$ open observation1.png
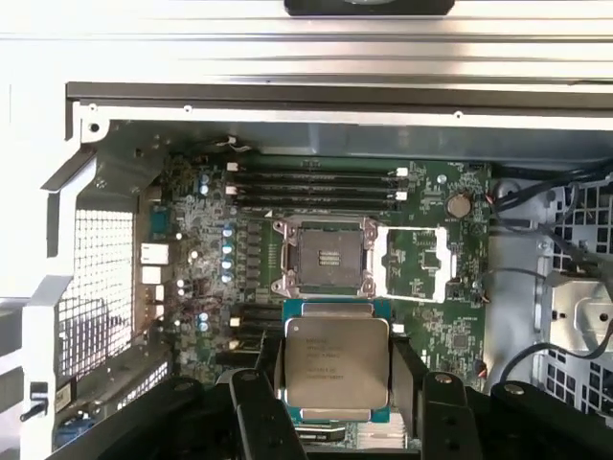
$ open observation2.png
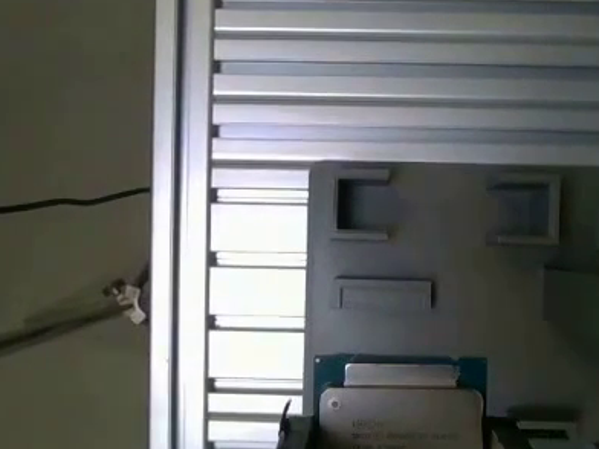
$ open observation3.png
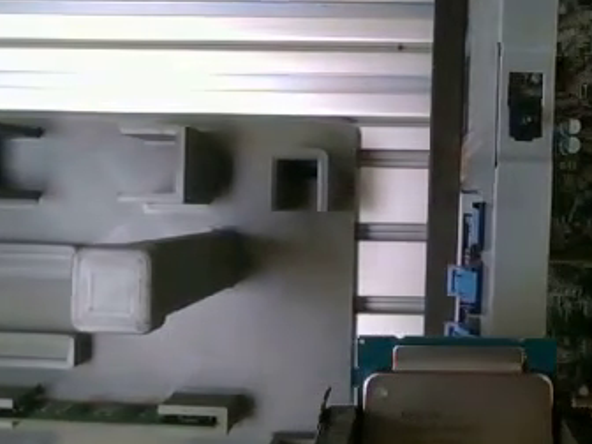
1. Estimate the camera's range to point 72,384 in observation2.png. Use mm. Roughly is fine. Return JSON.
{"value_mm": 1249}
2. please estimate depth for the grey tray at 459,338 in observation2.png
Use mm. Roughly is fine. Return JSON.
{"value_mm": 358}
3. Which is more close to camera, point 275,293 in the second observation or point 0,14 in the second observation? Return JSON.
{"value": "point 275,293 in the second observation"}
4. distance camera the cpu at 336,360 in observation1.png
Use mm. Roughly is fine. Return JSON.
{"value_mm": 158}
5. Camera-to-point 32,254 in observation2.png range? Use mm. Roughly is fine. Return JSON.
{"value_mm": 1253}
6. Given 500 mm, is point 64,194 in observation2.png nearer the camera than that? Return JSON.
{"value": false}
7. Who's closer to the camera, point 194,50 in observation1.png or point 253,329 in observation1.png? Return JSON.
{"value": "point 194,50 in observation1.png"}
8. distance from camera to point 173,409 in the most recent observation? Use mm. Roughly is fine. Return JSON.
{"value_mm": 365}
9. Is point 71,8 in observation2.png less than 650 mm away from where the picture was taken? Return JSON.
{"value": false}
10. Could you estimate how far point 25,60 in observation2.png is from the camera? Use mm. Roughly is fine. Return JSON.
{"value_mm": 1265}
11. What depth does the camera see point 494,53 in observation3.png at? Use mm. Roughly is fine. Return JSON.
{"value_mm": 206}
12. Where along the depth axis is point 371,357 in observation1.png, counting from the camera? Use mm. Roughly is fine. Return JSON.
{"value_mm": 157}
